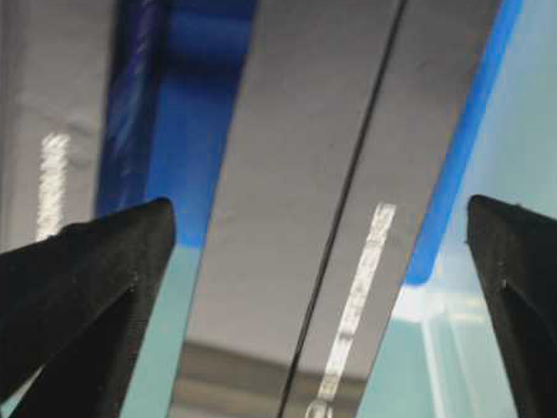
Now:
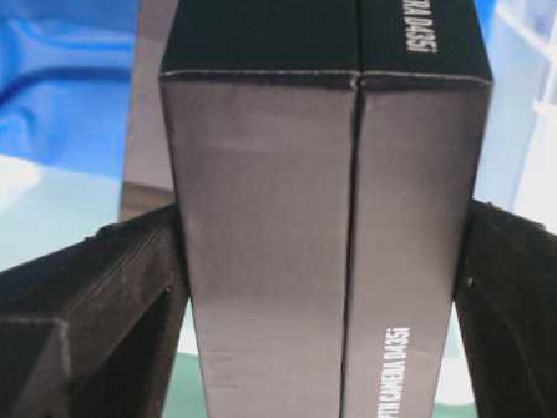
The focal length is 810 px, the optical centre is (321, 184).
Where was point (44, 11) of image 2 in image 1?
out of view
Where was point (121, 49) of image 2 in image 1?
out of view
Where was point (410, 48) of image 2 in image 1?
moved
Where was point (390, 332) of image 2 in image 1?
moved
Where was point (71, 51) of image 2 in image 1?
out of view
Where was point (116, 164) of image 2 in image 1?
out of view
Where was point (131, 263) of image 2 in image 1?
on the gripper
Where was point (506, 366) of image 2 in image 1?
on the gripper
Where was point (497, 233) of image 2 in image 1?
on the gripper
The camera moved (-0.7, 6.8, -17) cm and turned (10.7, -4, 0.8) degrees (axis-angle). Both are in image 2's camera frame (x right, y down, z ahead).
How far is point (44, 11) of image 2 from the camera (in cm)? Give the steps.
Match in image 1: out of view, so can't triangulate
Estimated depth ≈ 47.1 cm
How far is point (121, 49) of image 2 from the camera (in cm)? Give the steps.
Match in image 1: out of view, so can't triangulate
Estimated depth ≈ 47.3 cm
